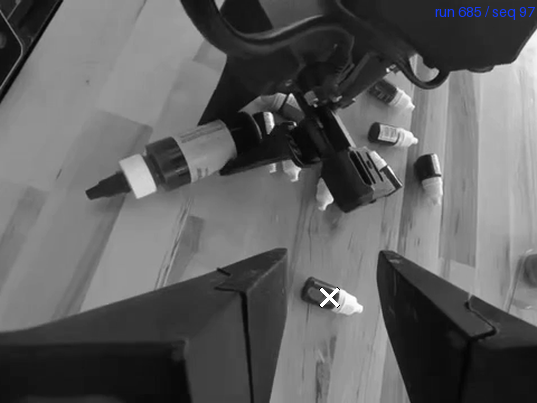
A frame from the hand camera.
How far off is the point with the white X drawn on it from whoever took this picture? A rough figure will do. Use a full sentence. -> The camera depth at the point with the white X drawn on it is 11 inches.
